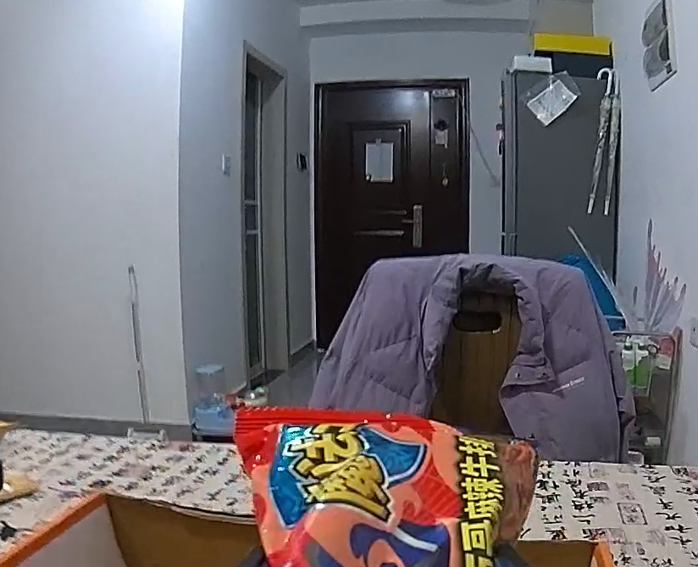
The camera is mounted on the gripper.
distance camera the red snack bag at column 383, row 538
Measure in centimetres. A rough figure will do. roughly 12 centimetres
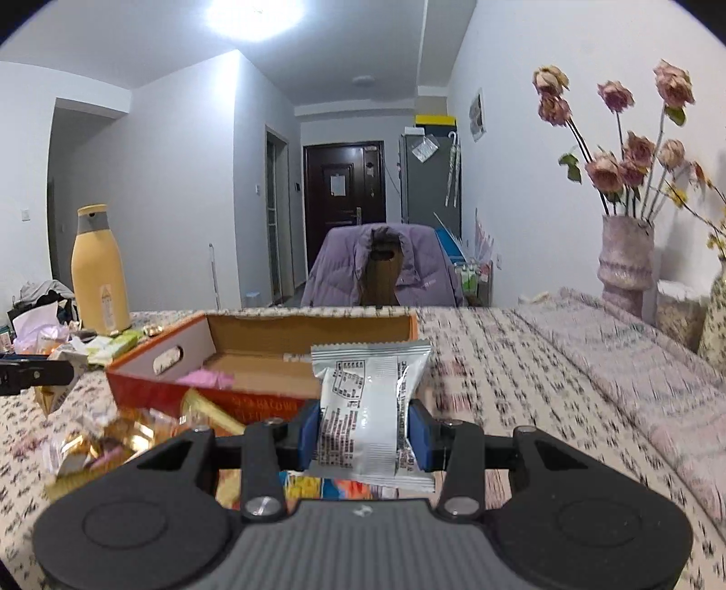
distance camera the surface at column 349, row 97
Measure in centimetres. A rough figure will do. roughly 380 centimetres
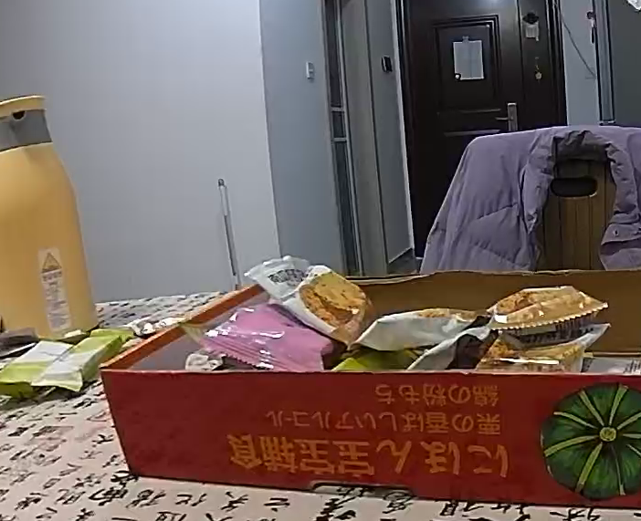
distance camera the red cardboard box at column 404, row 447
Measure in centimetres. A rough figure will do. roughly 32 centimetres
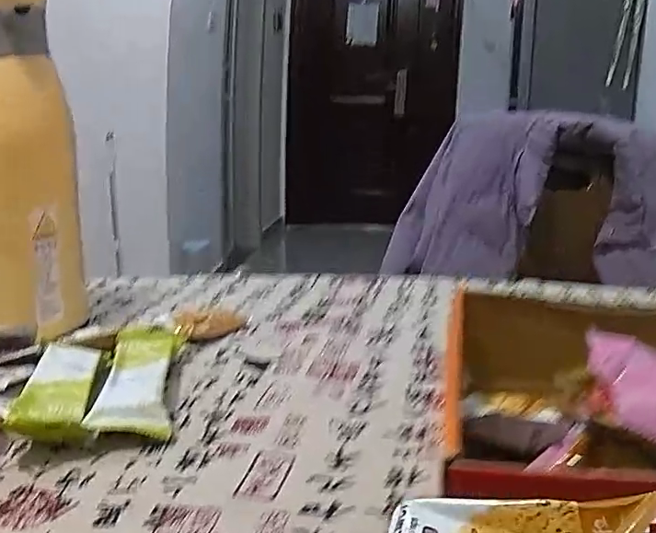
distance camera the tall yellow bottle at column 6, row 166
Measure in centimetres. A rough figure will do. roughly 53 centimetres
